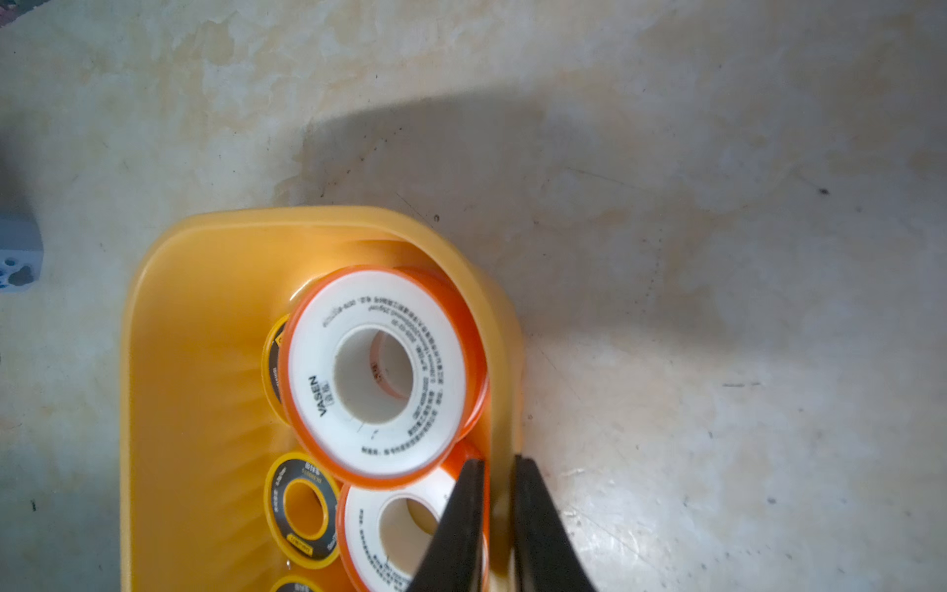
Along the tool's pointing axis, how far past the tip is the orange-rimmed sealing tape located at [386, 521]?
0.9 inches.

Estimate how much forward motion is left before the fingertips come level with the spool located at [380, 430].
0.8 inches.

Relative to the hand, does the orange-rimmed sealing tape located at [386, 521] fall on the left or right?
Left.

